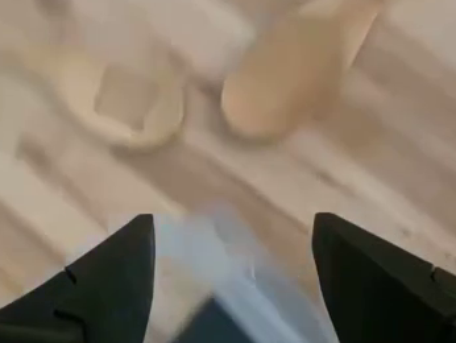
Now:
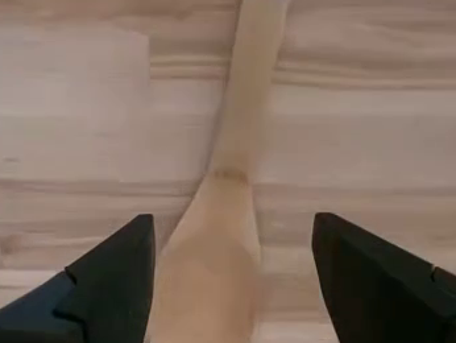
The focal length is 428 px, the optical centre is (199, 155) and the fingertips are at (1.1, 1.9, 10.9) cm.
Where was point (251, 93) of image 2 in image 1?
out of view
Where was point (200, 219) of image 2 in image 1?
[331, 9]
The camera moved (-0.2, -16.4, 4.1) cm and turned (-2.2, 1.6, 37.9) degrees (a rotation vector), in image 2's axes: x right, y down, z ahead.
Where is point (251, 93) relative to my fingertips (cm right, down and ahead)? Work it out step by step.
Same point in image 1: out of view, so can't triangulate
Estimated depth ≈ 20.8 cm
Right of the camera = (x − centre x) × depth / focal length = (251 − 199) × 20.8 / 428 = 2.5 cm
Down from the camera = (y − centre y) × depth / focal length = (93 − 155) × 20.8 / 428 = -3.0 cm
Offset = (right, down, depth) − fingertips = (2.5, -3.0, 20.8) − (1.1, 1.9, 10.9) = (1.4, -4.9, 9.9) cm
Would the fingertips close on that exact spot? no
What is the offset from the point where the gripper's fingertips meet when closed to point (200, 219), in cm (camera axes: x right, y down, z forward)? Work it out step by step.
Same point in image 1: (331, 9)
Lens distortion: small
Without the rotation = (331, 9) rotated by (2.2, -1.6, -37.9) degrees = (197, -55)
Parallax in y = -55 − 219 = -274 px
Pixels from centre = -55 − 155 = -210 px
Depth = (focal length × move down − pixels from centre × move ahead) / parallax = (428 × (-16.4) − (-210) × 4.1) / (-274) = (-7019.2 − (-861)) / (-274) = -6158.2 / (-274) = 22.5 cm
Right of the camera = (x − centre x) × depth / focal length = (200 − 199) × 22.5 / 428 = 0.1 cm
Down from the camera = (y − centre y) × depth / focal length = (219 − 155) × 22.5 / 428 = 3.4 cm
Offset = (right, down, depth) − fingertips = (0.1, 3.4, 22.5) − (1.1, 1.9, 10.9) = (-1.0, 1.5, 11.6) cm
Would the fingertips close on that exact spot? no
